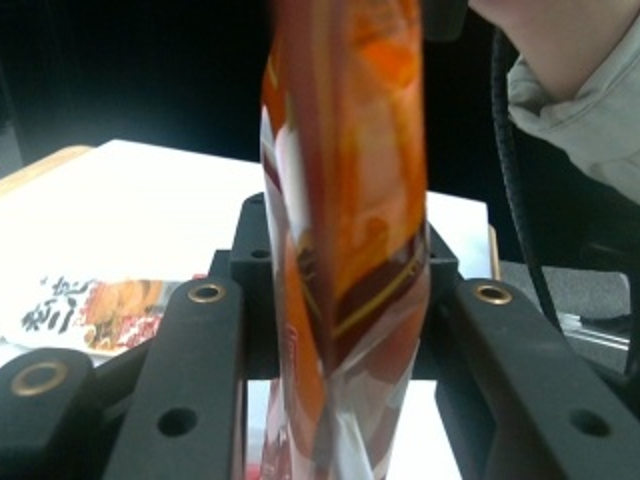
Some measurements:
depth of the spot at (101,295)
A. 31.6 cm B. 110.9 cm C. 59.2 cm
A
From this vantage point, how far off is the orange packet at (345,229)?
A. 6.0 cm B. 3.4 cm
A
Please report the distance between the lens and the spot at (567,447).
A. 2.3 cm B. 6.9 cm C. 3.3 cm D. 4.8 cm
D
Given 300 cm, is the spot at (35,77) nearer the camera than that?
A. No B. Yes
B
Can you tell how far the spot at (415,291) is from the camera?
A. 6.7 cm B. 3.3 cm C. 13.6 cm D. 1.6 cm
A
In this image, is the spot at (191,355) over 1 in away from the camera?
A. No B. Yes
B
